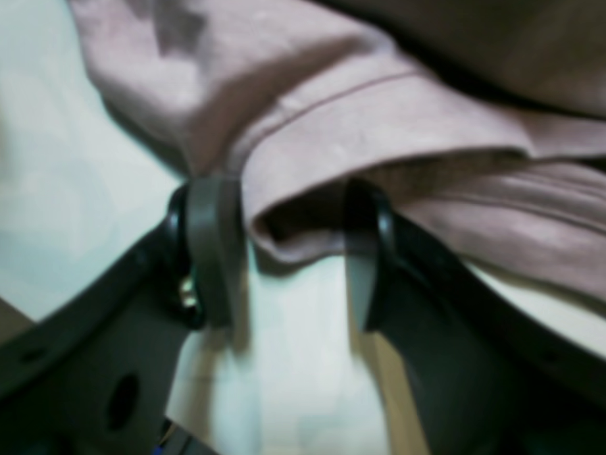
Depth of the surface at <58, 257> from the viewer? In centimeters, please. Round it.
about 13 cm

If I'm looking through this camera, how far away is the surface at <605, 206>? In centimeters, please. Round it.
about 11 cm

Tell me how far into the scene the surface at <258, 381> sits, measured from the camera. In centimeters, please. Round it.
about 13 cm

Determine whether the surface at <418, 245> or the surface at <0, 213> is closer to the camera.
the surface at <418, 245>

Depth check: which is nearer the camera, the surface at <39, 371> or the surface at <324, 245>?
the surface at <39, 371>

